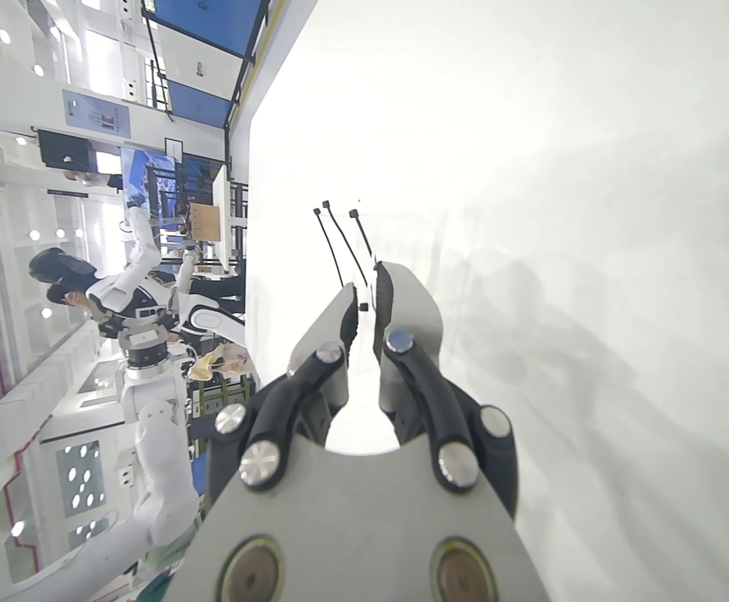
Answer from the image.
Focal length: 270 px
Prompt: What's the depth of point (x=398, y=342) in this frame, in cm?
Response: Approximately 8.4 centimeters.

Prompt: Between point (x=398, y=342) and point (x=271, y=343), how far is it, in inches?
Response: Approximately 17.3 inches.

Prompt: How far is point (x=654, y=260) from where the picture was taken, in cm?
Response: Approximately 8.1 centimeters.

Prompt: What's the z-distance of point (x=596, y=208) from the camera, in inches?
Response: Approximately 3.6 inches.

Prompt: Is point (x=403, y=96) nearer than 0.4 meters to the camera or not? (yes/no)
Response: Yes.

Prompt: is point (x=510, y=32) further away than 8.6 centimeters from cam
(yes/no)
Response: Yes.

